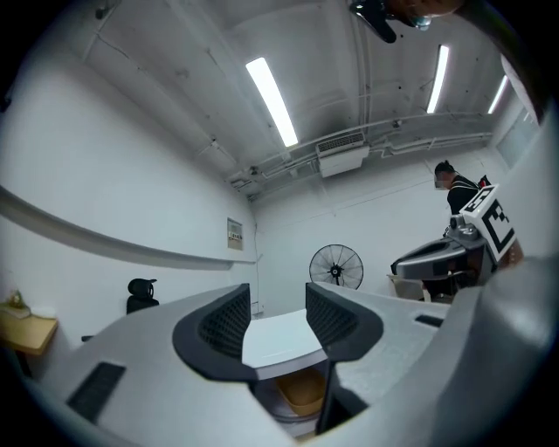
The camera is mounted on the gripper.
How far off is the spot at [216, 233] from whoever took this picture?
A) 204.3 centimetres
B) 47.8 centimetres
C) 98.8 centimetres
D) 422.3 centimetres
A
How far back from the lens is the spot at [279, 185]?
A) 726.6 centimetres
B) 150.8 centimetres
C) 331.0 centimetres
C
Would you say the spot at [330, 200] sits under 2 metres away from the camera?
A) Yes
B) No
B
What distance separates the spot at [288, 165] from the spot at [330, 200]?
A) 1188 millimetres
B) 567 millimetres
A
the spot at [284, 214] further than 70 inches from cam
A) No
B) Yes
B
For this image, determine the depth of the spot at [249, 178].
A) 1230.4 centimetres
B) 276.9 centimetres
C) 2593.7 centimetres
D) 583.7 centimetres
B
